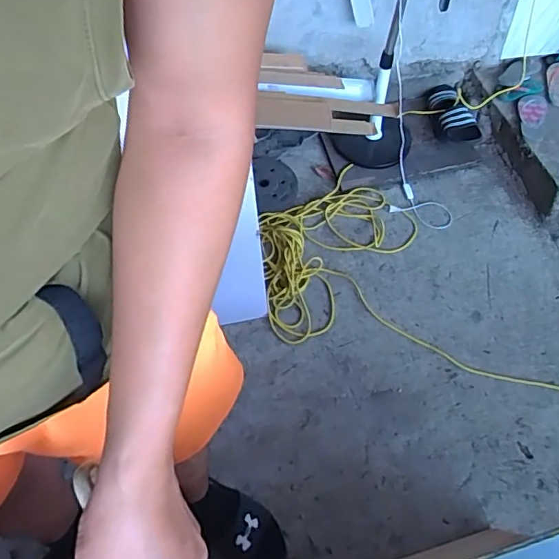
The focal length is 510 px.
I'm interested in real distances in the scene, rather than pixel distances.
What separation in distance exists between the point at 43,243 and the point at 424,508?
109.8 centimetres

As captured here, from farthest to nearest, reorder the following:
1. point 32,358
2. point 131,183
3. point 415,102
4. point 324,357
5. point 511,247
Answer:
1. point 415,102
2. point 511,247
3. point 324,357
4. point 32,358
5. point 131,183

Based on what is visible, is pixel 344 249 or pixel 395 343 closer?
pixel 395 343

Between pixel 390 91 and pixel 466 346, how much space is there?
0.777 m

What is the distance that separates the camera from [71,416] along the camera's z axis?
48.2 centimetres

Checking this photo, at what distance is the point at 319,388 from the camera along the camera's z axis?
4.374 ft

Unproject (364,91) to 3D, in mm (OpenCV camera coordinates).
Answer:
(264, -588, 1493)

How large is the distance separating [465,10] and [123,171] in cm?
156.4

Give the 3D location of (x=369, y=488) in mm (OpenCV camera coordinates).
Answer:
(211, 454, 1218)

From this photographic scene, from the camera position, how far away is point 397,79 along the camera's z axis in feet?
4.816

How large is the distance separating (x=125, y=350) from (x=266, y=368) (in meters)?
1.016

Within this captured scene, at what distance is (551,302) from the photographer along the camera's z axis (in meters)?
1.438

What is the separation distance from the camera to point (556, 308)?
1.430 metres

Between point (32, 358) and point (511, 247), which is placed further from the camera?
point (511, 247)

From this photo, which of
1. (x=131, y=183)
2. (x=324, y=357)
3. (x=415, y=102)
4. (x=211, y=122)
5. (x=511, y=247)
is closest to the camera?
(x=211, y=122)

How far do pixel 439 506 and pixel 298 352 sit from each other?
474 millimetres

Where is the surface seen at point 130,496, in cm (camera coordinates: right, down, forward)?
(-9.0, 13.2, 36.5)

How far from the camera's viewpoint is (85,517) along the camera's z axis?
1.231 feet

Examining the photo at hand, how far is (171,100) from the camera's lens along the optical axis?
0.306 metres

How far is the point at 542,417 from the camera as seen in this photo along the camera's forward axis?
1.277 meters

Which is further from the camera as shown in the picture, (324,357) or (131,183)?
(324,357)

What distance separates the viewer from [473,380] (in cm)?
132.0
